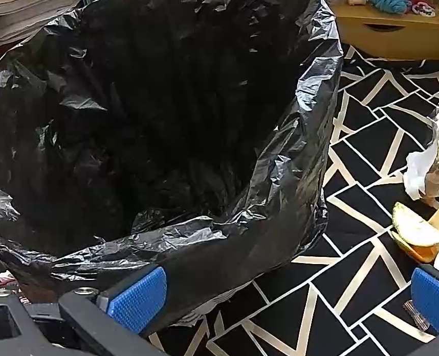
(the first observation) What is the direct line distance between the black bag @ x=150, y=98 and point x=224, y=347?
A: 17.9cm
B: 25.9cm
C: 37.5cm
B

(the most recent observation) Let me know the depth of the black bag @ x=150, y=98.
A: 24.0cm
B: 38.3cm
B

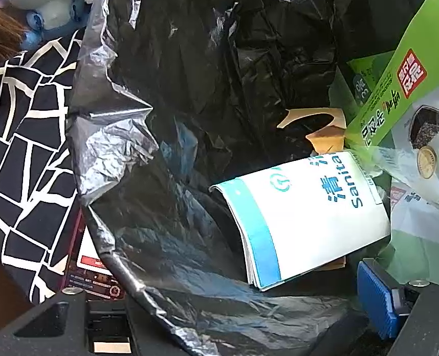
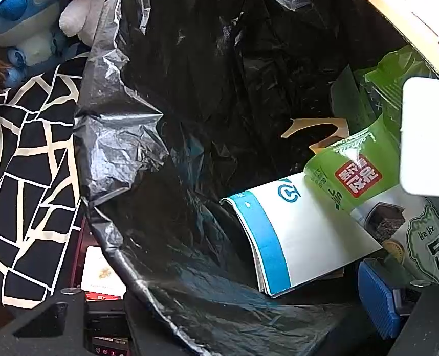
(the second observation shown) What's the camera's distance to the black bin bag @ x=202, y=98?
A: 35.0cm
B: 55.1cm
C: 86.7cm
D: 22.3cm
D

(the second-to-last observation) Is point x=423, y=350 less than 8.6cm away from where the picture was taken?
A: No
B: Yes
B

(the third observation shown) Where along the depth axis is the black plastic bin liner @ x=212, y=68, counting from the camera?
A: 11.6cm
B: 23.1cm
B

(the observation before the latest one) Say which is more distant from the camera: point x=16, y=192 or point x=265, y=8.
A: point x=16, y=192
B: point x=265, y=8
A

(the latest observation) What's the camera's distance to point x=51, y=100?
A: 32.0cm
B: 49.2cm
B

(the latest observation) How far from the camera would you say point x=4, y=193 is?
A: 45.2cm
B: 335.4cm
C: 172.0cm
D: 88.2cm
A

